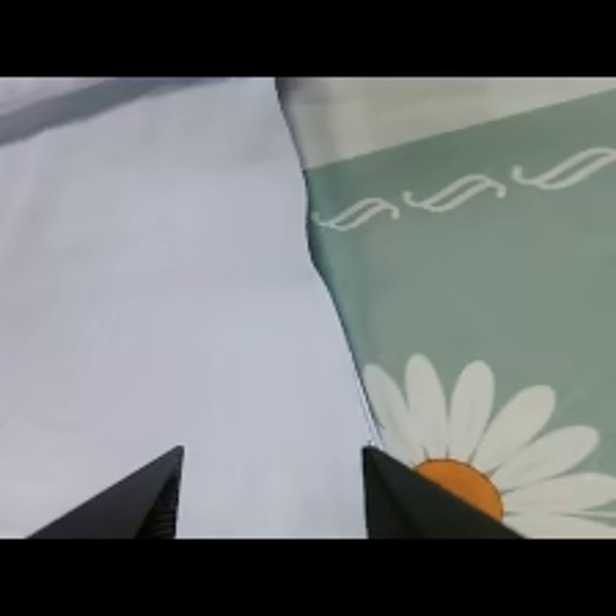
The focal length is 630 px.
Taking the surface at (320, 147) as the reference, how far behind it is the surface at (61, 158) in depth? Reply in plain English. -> Roughly 6.1 cm.
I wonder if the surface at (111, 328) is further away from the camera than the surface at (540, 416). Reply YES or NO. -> YES
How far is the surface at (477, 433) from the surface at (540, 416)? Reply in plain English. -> 2.3 cm
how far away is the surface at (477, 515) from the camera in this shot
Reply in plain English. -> Its depth is about 14.5 cm.
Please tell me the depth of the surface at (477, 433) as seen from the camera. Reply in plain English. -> That's 23.3 cm.
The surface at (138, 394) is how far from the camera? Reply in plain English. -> About 31.4 cm.
